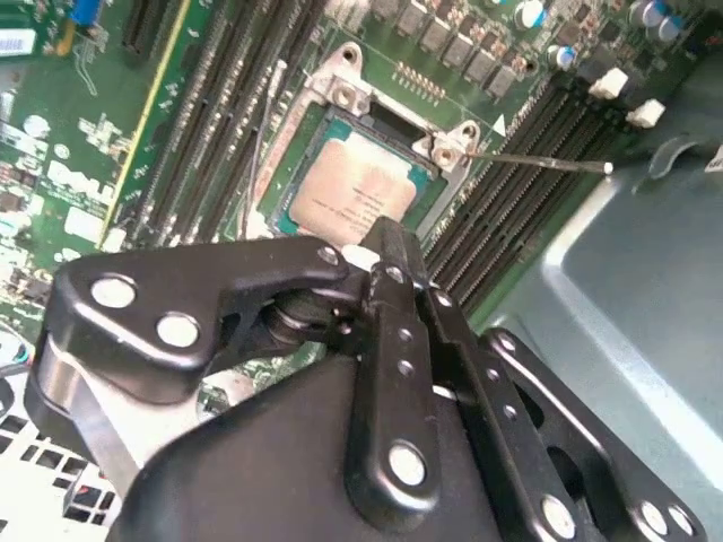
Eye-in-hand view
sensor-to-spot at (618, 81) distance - 16.0 centimetres.
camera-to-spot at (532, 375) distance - 10.8 centimetres.
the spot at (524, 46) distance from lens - 16.9 centimetres.
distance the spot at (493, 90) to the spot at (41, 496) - 29.0 centimetres.
